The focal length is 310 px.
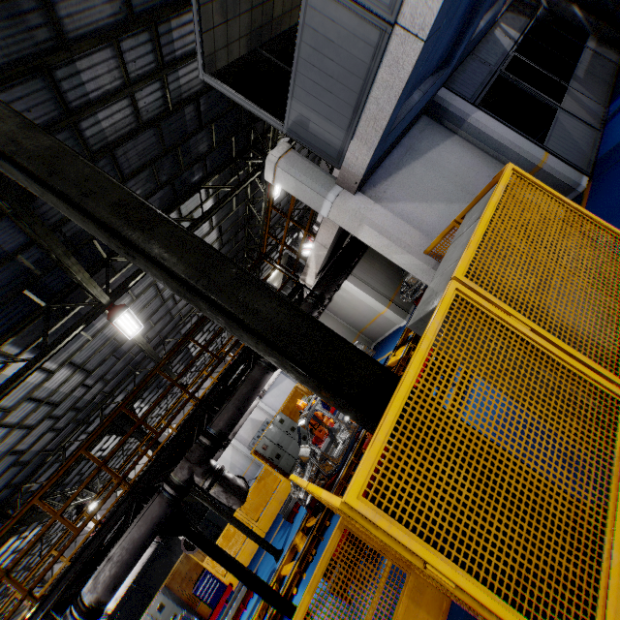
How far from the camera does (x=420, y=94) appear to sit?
5.53 m

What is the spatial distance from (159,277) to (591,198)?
7.98 m

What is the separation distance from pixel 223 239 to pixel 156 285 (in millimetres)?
4165

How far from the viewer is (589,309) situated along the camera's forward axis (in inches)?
117

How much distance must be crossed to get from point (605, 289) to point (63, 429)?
55.2ft

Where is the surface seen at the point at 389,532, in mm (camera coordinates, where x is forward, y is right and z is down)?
(1839, 474, 1319)

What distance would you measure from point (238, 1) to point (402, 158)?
386 cm

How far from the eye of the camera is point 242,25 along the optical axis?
5.48 meters

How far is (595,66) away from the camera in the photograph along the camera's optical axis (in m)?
9.27

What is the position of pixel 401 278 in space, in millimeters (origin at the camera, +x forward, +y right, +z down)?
(14352, 4238, -1458)

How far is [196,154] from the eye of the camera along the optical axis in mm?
9648

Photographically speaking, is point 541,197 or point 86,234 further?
point 86,234

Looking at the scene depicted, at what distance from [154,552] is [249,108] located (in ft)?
69.5

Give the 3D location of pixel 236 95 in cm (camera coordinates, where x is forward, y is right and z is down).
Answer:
(530, -125, -367)

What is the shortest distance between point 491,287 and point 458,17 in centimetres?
491

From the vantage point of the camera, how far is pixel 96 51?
5.67m

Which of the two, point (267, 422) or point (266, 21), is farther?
point (267, 422)

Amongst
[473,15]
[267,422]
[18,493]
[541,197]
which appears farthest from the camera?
[267,422]

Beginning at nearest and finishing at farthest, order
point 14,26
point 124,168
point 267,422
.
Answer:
point 14,26
point 124,168
point 267,422

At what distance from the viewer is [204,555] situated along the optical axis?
12.6 meters

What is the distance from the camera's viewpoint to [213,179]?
431 inches

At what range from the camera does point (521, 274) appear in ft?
10.4

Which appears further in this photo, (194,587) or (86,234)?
(194,587)
